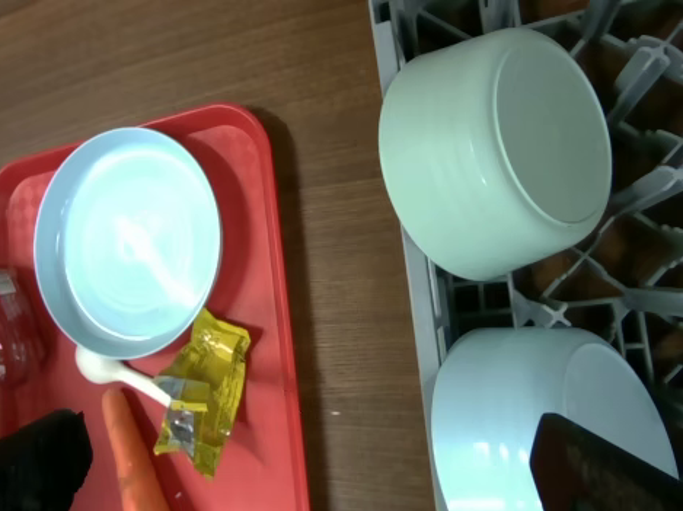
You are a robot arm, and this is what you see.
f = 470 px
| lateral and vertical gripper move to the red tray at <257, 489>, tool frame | left by 4 centimetres; down by 23 centimetres |
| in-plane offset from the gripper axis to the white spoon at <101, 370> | left by 17 centimetres; down by 17 centimetres |
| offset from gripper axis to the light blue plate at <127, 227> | left by 15 centimetres; down by 7 centimetres |
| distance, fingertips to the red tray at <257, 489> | 29 centimetres |
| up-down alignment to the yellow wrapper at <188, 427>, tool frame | down by 17 centimetres |
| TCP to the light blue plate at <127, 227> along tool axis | 30 centimetres |
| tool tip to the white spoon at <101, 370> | 34 centimetres |
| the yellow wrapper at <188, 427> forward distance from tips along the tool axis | 18 centimetres |
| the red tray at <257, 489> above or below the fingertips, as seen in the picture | below |
